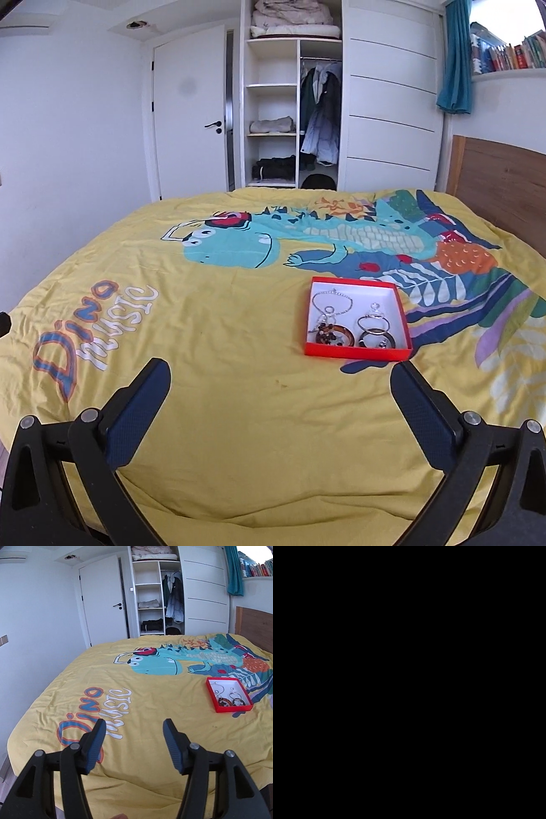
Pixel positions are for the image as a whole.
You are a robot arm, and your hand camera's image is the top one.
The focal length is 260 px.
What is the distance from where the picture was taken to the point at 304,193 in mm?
1359

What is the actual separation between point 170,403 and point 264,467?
18.5 centimetres

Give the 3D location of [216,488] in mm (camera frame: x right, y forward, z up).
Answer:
(-78, 249, -284)

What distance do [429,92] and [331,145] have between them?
0.861m

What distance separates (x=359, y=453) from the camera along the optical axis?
0.286 meters

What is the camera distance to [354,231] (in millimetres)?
922

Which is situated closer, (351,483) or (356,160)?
(351,483)

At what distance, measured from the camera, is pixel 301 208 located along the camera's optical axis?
115.5 cm

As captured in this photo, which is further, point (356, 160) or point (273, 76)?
point (273, 76)

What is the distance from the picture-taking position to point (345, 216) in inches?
42.09

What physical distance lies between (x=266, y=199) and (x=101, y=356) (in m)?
1.026

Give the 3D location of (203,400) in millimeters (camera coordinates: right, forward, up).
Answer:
(-114, 376, -207)

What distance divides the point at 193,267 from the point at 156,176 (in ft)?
7.083

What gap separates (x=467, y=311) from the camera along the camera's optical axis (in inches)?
19.89

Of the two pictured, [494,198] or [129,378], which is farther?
[494,198]

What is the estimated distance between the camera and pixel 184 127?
6.629 ft

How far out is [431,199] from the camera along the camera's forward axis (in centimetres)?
103.5

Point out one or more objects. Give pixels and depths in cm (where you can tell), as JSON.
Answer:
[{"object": "white door", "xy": [191, 118], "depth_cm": 195.3}, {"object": "red jewelry box", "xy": [402, 317], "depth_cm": 49.8}, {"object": "yellow dinosaur bedspread", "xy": [233, 336], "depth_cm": 50.7}, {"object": "open wardrobe", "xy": [292, 105]}, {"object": "wooden headboard", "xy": [535, 210]}]
